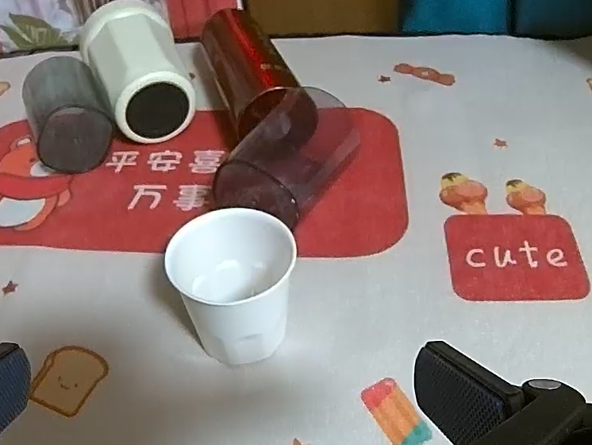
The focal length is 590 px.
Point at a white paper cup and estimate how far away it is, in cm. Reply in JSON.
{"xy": [230, 262], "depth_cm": 31.9}
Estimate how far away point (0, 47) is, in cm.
86.9
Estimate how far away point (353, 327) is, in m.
0.325
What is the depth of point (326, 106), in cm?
40.3
